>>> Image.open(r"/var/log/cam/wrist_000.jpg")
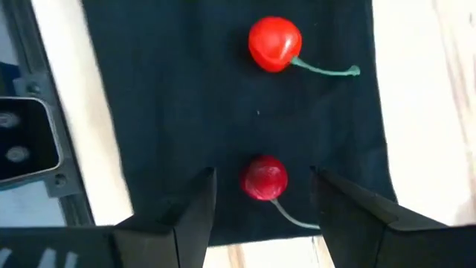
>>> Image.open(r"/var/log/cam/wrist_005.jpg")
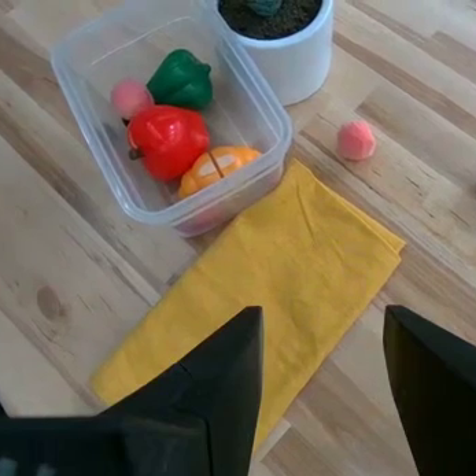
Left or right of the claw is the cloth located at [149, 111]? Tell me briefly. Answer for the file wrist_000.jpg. Confirmed: left.
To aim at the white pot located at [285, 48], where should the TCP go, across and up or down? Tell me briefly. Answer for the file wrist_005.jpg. It needs 1.3 cm to the left and 7.8 cm up.
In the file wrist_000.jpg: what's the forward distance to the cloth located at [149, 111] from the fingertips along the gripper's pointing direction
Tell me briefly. 3.3 cm in the pointing direction.
